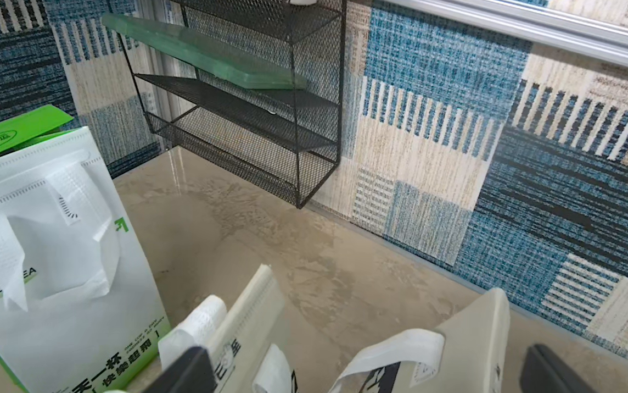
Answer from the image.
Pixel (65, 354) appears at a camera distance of 39.0 centimetres.
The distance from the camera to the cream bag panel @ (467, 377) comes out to 20.1 centimetres.
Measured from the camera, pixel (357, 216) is 69.3 centimetres away.
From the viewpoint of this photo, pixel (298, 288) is 57.6 centimetres away.
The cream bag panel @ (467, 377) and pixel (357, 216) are 49.5 centimetres apart.
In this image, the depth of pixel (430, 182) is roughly 57.0 centimetres.
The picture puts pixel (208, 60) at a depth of 48.3 centimetres.
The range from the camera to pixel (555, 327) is 53.8 centimetres.
